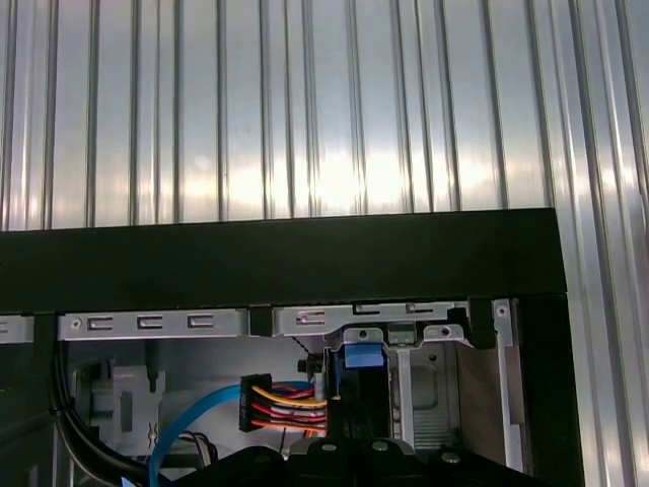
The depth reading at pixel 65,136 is 0.364 m.
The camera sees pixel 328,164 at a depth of 0.352 m.
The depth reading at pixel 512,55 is 0.355 m.
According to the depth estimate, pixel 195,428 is 0.331 m from the camera.
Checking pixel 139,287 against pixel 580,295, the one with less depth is pixel 139,287.
